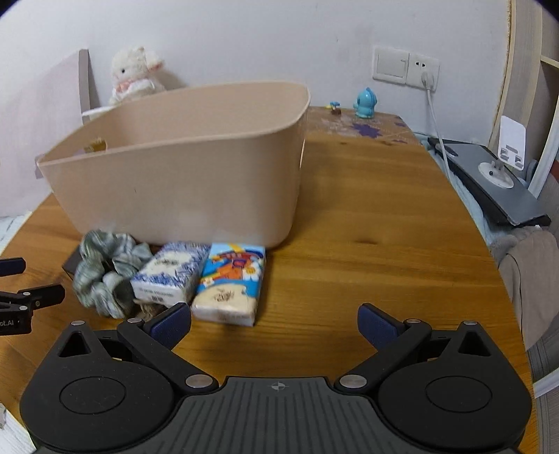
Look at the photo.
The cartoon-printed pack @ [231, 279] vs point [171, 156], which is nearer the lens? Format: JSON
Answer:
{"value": "point [171, 156]"}
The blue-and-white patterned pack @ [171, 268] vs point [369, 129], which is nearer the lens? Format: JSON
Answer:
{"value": "blue-and-white patterned pack @ [171, 268]"}
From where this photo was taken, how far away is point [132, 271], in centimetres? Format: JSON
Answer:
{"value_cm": 18.7}
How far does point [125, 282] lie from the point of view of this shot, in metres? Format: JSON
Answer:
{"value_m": 0.178}
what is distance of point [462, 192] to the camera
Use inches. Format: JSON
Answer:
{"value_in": 16.6}
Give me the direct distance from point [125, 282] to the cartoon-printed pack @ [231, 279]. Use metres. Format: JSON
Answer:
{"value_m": 0.086}
